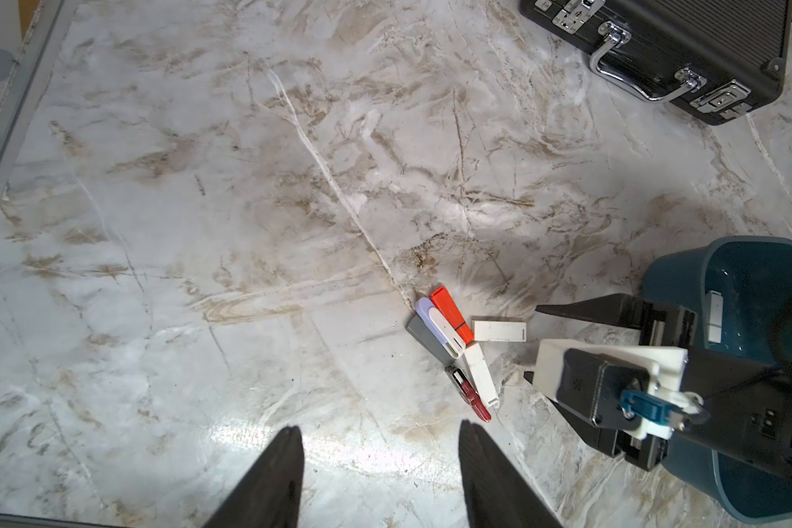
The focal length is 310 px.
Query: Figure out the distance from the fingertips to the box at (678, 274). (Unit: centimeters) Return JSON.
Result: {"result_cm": 35.7}
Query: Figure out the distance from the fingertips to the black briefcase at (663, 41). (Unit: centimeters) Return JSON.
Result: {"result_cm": 44.1}
